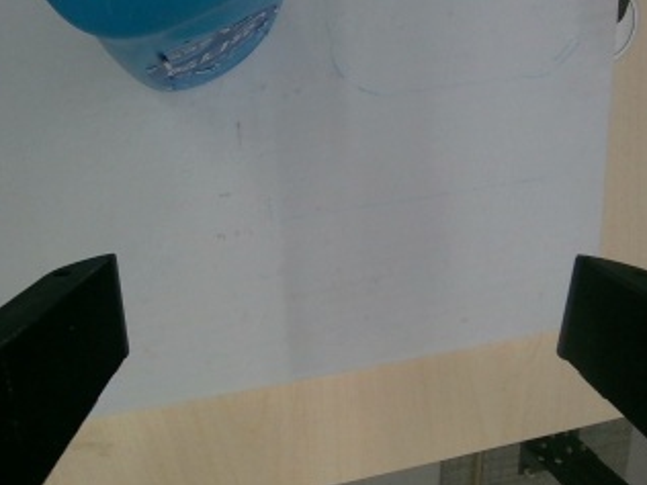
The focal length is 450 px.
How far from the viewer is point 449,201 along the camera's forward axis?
1.044 ft

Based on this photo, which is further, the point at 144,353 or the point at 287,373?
the point at 287,373

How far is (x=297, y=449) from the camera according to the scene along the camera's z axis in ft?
1.126

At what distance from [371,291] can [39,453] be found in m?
0.268

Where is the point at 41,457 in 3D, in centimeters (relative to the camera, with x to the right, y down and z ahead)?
(-4.3, 3.3, 6.5)

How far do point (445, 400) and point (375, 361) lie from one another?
2.92 inches

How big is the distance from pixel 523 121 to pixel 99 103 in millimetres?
277

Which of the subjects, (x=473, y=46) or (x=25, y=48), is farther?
(x=473, y=46)

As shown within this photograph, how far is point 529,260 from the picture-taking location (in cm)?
34.4

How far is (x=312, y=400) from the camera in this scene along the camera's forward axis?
0.335 meters

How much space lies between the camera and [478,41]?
295mm

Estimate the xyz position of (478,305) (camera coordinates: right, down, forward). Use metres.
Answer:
(0.117, 0.048, 0.344)

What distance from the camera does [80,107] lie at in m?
0.253

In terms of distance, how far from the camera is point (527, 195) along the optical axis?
1.084ft

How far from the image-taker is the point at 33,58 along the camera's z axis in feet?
0.795

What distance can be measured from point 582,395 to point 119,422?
377 mm

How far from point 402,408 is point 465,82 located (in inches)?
9.67

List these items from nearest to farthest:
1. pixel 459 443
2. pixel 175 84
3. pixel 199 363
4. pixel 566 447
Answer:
1. pixel 175 84
2. pixel 199 363
3. pixel 459 443
4. pixel 566 447

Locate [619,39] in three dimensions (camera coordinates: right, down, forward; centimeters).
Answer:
(21.2, -14.6, 33.0)

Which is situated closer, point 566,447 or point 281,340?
point 281,340

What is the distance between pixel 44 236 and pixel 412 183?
0.240 metres

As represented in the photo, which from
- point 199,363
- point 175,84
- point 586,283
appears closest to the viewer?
point 586,283

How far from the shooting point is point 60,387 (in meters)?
0.070
